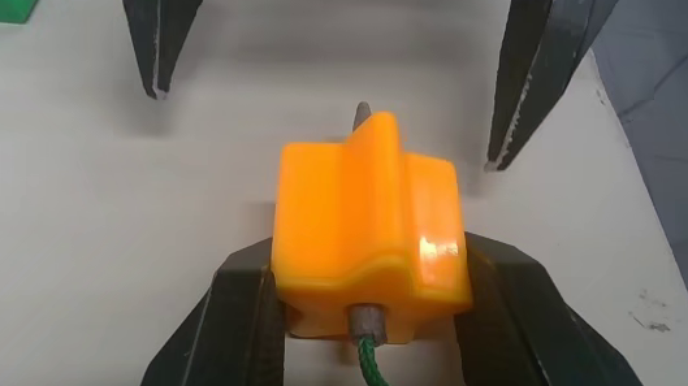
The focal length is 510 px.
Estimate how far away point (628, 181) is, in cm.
12.0
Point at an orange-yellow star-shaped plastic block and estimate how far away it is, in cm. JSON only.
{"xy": [368, 220], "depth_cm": 7.8}
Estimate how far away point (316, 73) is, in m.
0.134
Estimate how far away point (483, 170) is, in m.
0.120
